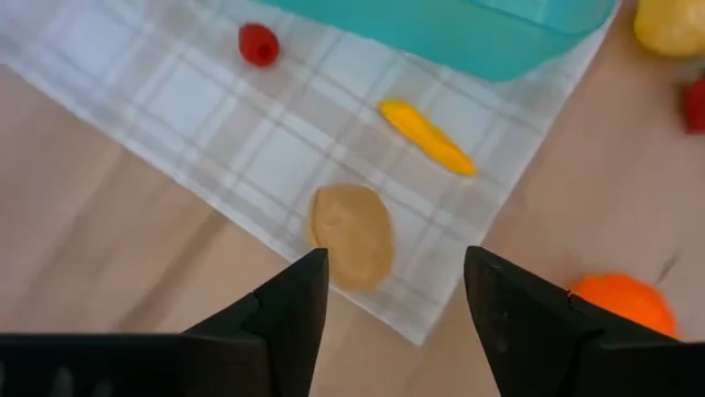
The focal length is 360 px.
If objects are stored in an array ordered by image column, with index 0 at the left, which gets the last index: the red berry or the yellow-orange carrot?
the yellow-orange carrot
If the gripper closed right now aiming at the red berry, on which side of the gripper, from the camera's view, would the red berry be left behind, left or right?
left
